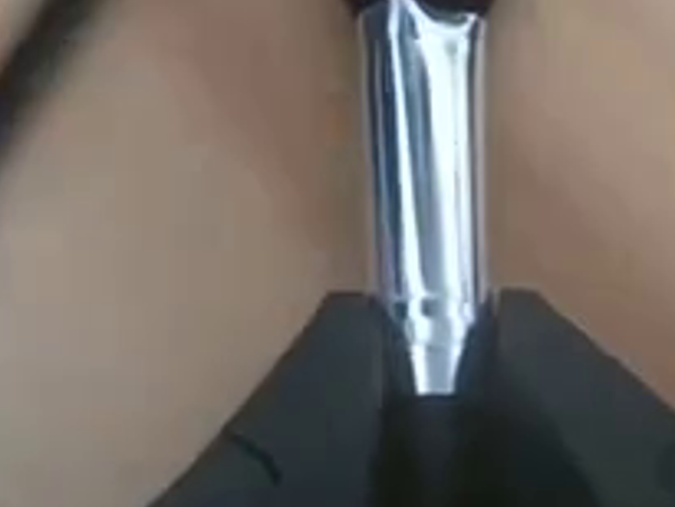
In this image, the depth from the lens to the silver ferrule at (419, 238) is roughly 10 centimetres.
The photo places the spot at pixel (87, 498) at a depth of 10 centimetres.
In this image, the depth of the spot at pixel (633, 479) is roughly 7 centimetres.
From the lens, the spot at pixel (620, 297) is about 11 centimetres away.
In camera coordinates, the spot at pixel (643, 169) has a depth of 12 centimetres.
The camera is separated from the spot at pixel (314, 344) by 9 centimetres.
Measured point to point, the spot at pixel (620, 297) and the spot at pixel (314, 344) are 4 centimetres apart.
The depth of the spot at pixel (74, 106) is 12 centimetres.
